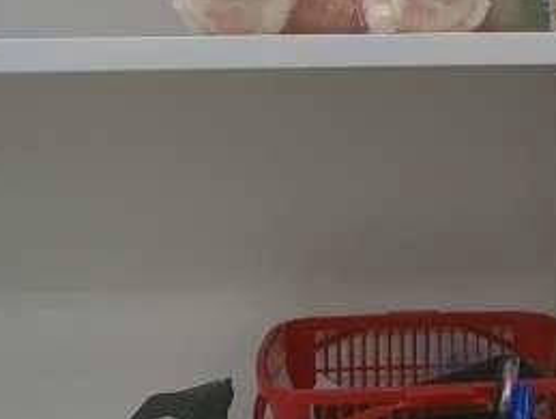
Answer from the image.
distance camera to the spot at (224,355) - 76 centimeters.
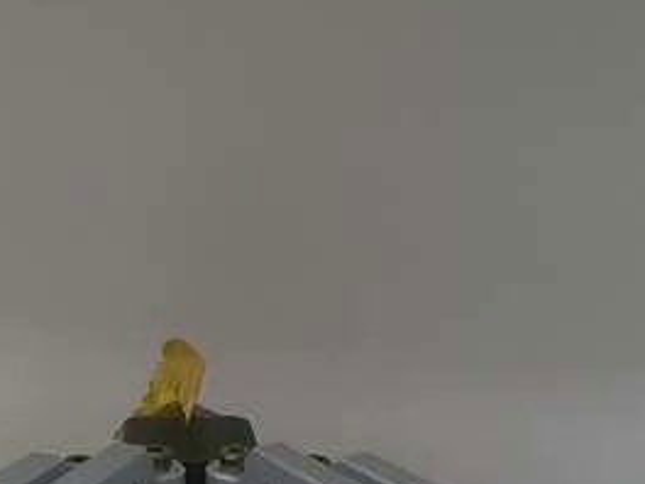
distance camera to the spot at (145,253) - 37 centimeters.
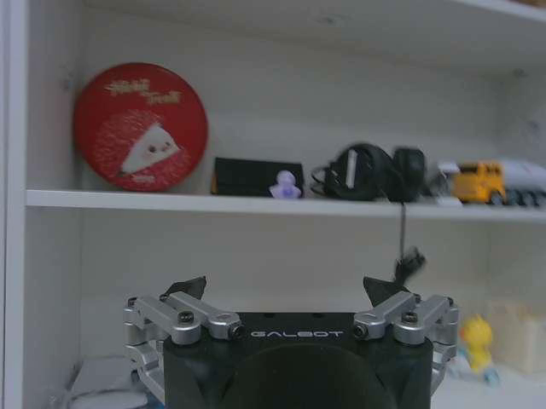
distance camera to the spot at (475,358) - 66 centimeters.
